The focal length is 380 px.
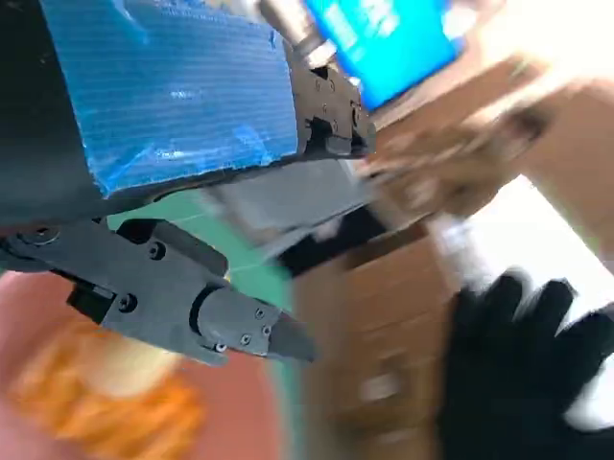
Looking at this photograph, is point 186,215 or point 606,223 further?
point 606,223

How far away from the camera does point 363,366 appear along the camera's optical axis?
227.5 centimetres

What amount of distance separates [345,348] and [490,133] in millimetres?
1669

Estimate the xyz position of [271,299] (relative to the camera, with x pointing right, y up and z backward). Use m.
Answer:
(-0.048, -0.095, -0.535)

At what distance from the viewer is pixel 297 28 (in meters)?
1.261

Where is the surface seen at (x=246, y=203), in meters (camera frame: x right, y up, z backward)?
(-0.189, 0.091, -1.196)

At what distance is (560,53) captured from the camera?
9.118 feet

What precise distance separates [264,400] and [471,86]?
3.453 m

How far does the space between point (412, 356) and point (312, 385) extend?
60.8cm

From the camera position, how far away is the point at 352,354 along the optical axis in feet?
7.775

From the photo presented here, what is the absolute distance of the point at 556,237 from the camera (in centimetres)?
213.3

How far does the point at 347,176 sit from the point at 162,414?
931 millimetres

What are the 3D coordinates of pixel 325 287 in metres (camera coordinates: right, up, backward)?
(0.137, -0.383, -2.594)

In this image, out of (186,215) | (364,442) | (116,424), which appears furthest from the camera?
(364,442)

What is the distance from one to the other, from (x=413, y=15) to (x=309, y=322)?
167.6 cm

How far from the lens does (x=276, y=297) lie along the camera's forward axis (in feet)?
1.803

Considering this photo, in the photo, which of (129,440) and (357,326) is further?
(357,326)

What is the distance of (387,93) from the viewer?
1.405m

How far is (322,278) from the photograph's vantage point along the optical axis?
102.88 inches

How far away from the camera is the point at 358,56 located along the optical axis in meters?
1.320

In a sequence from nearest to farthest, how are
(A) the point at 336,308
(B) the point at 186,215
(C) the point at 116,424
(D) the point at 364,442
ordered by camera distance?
(C) the point at 116,424 → (B) the point at 186,215 → (D) the point at 364,442 → (A) the point at 336,308

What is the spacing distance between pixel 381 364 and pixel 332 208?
1.429 metres

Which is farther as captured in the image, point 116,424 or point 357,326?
point 357,326
